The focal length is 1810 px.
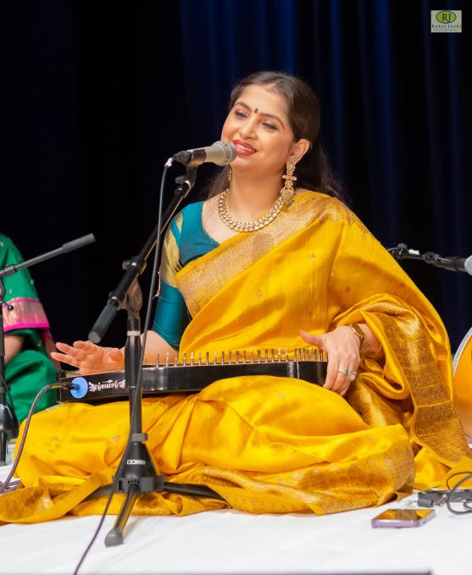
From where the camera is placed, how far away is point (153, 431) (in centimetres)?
461

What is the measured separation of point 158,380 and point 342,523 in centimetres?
75

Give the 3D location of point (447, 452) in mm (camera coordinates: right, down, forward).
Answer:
(570, 446, 4887)

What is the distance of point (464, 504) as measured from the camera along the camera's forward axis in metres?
4.03

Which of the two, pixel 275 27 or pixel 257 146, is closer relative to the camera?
pixel 257 146

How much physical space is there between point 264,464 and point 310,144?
5.57 feet

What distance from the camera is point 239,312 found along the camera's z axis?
5152 mm

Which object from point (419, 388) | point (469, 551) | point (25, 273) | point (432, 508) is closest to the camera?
point (469, 551)

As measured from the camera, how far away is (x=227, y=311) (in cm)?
521

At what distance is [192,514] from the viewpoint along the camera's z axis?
4168 millimetres

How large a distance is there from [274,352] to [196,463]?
0.58m

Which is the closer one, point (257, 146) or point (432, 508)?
point (432, 508)

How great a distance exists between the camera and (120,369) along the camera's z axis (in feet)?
15.3

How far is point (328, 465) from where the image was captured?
13.8 ft

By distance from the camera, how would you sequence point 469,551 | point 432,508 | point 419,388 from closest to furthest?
point 469,551, point 432,508, point 419,388

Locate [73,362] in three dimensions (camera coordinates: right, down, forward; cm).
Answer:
(-42, 20, 470)

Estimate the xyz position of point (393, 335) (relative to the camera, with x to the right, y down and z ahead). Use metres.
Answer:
(0.44, 0.14, 5.08)

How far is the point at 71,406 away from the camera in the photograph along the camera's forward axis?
479 centimetres

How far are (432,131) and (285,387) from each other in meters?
4.60

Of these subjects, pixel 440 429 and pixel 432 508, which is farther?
pixel 440 429

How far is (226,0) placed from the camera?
9398mm

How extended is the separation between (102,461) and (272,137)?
134 centimetres

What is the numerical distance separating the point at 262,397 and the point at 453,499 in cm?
54
